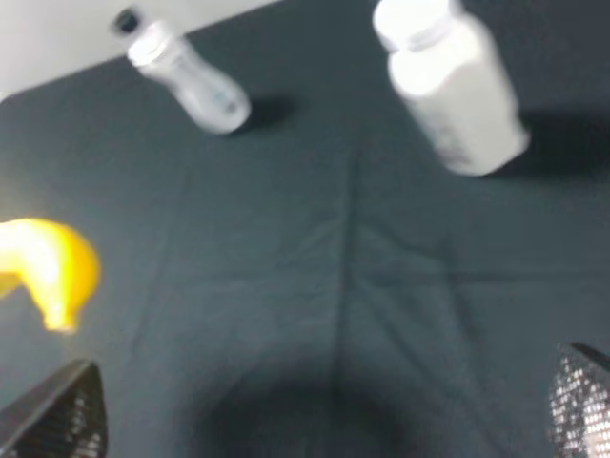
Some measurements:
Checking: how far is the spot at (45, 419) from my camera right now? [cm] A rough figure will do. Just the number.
10
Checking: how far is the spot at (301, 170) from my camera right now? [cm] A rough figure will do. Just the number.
52
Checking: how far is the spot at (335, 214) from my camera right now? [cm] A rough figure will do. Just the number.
48
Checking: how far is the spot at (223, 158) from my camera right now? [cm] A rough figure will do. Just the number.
58
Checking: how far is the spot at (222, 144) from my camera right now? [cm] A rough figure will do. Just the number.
59
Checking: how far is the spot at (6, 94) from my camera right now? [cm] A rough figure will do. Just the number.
91
